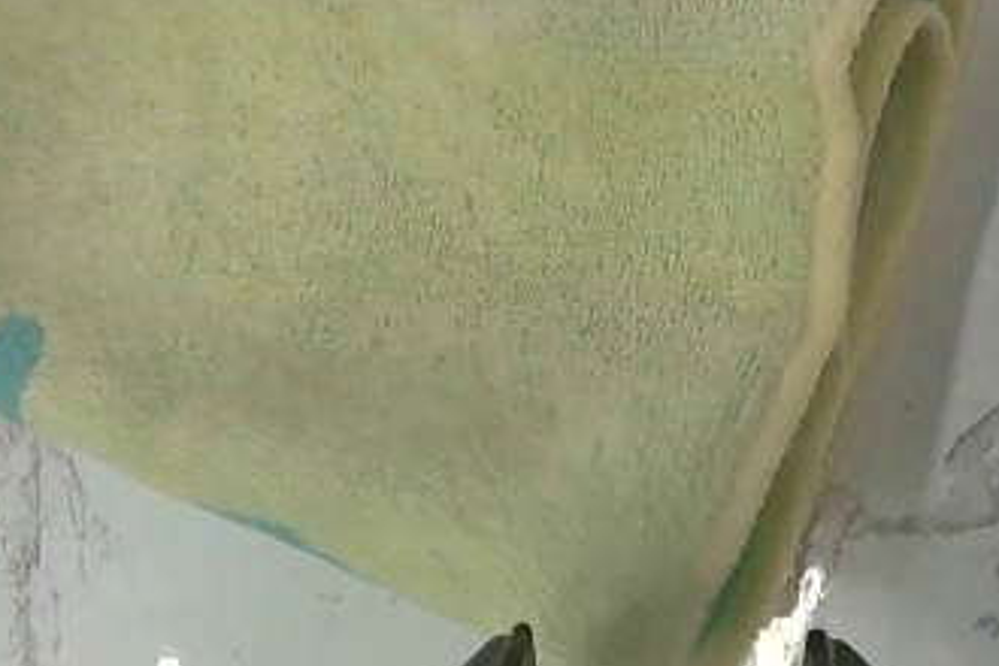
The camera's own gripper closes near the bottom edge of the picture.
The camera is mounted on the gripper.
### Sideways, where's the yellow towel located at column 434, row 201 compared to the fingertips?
left: 39 mm

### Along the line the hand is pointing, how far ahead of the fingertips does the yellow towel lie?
approximately 87 mm

